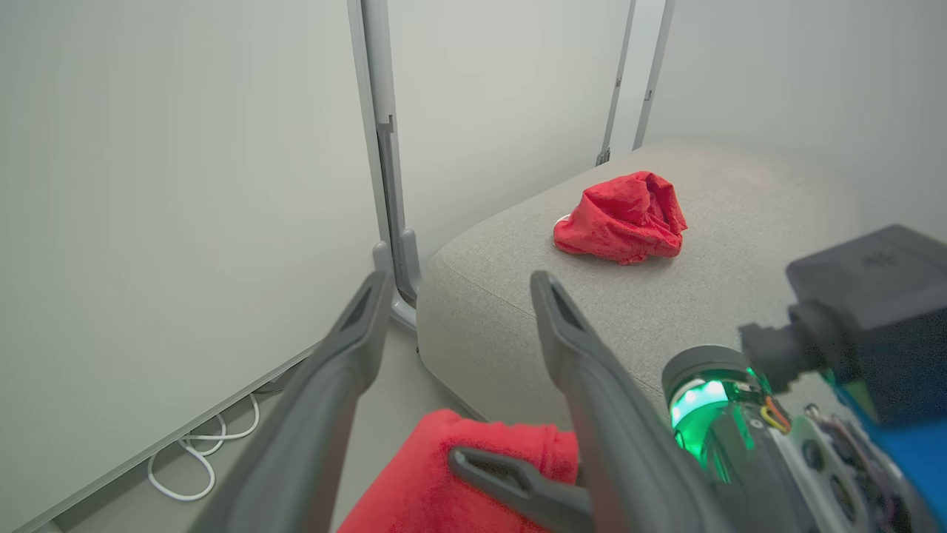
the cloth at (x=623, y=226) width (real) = 11.2 cm
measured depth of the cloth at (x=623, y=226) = 44.8 cm
